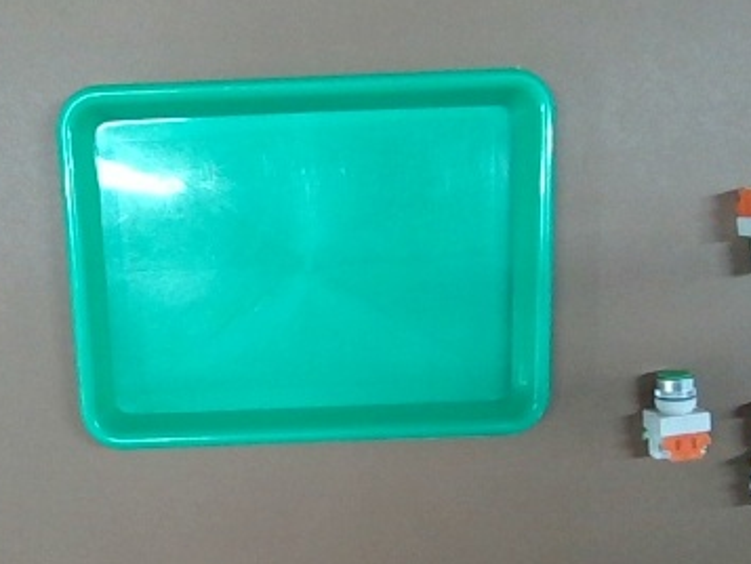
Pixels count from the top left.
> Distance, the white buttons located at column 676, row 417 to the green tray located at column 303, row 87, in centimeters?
roughly 35.3 centimeters
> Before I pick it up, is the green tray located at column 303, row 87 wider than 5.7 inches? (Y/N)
Y
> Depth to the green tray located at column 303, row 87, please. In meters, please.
roughly 0.544 meters
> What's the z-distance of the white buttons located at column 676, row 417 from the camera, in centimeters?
roughly 58.7 centimeters
